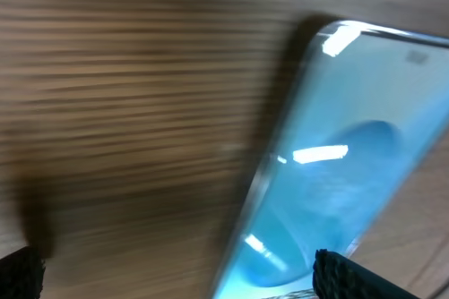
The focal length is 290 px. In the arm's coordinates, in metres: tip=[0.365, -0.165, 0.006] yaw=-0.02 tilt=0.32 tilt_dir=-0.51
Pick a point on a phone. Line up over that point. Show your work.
Phone: pixel (381, 95)
Where the gripper would land: (168, 225)
Error right in the image ≈ 0.068 m
Error up in the image ≈ 0.047 m
Image right, in the arm's axes = (cos(yaw), sin(yaw)) = (cos(-0.02), sin(-0.02)) = (1.000, -0.020)
Image up, in the arm's axes = (-sin(yaw), cos(yaw)) = (0.020, 1.000)
Move = error right × image right + error up × image up = 0.068 × (1.000, -0.020) + 0.047 × (0.020, 1.000) = (0.069, 0.046) m
Target = tip + move = (0.365, -0.165) + (0.069, 0.046) = (0.434, -0.119) m
Distance to move = √(0.069² + 0.046²) = 0.083 m
Lined up before moving (within 0.02 m)? 0.083 ≥ 0.02, so no
